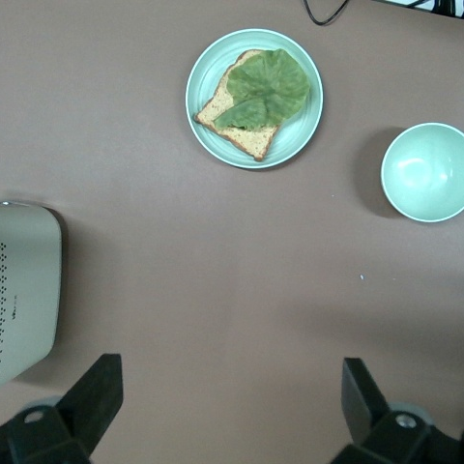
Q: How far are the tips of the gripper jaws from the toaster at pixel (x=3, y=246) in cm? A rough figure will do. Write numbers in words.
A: forty-one centimetres
